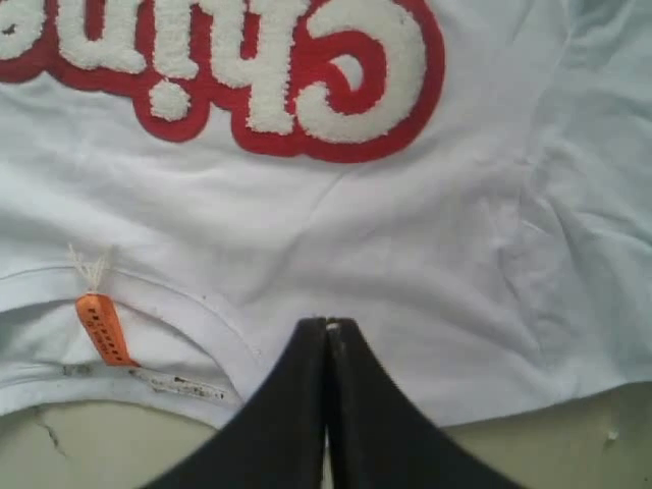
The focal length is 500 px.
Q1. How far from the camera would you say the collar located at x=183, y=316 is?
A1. 27.7 centimeters

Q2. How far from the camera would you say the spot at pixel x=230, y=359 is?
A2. 27.4 centimeters

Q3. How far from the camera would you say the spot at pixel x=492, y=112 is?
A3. 24.2 centimeters

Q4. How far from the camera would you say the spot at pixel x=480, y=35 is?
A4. 23.6 centimeters

